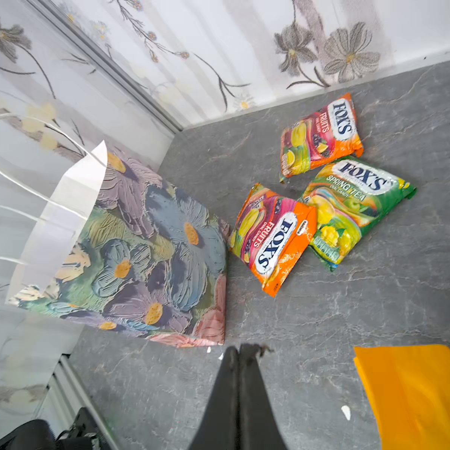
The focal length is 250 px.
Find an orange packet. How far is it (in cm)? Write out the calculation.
Position in the image: (272, 235)
Opposite edges: (252, 272), (289, 198)
Apparent size = √((289 − 252)² + (272 − 198)²) = 83 px
Real size ≈ 12.0 cm
Depth = focal length × real size / apparent size = 250 × 12.0 / 83 = 36.1 cm
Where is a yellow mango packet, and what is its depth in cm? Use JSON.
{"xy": [437, 408], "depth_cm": 15.0}
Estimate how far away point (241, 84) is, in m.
0.630
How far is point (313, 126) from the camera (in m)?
0.429
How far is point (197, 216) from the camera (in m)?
0.438
